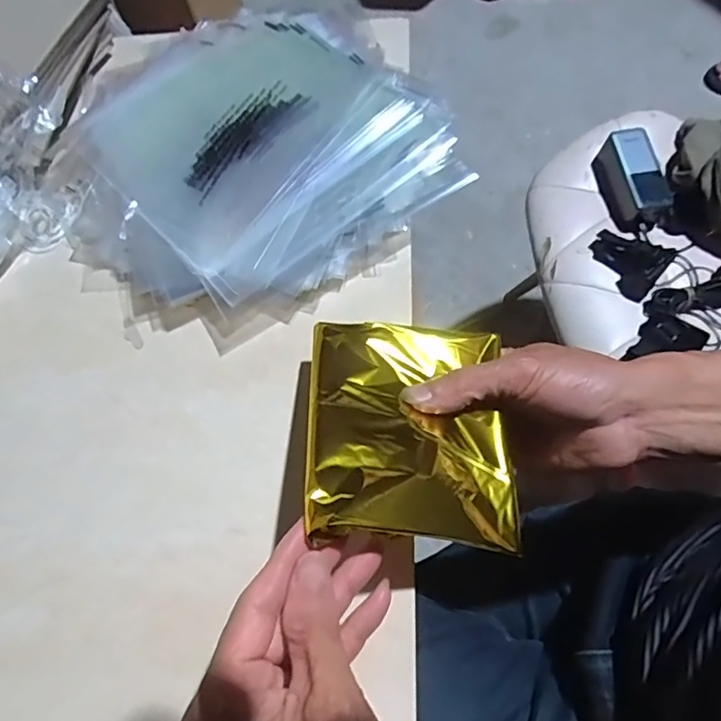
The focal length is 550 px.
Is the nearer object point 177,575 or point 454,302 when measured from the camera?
point 177,575

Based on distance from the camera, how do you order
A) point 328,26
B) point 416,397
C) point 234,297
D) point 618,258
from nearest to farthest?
point 416,397, point 234,297, point 328,26, point 618,258

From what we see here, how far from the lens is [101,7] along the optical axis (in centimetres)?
48.5

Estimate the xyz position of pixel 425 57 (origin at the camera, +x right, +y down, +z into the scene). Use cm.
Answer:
(18.7, -87.0, 157.6)

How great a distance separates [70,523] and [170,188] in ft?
0.786

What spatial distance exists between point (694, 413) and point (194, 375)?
308 mm

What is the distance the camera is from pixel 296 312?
15.20 inches

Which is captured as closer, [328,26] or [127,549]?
[127,549]

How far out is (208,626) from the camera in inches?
12.23

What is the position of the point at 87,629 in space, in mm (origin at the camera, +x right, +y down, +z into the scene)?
(-157, 155, 316)

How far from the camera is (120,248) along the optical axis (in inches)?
15.92

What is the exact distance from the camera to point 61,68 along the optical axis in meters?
0.452

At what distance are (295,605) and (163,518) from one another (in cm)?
13.5

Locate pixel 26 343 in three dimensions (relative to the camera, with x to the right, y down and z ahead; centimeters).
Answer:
(-23.9, -1.2, 39.3)

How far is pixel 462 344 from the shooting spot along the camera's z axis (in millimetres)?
342

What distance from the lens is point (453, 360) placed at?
341mm

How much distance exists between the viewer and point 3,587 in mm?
328

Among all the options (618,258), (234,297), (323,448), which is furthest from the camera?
(618,258)

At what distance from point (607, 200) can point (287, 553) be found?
745mm

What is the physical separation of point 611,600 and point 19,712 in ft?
1.315

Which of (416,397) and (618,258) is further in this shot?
(618,258)

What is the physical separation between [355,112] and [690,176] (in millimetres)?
572

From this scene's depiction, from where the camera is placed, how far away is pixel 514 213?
1370 millimetres
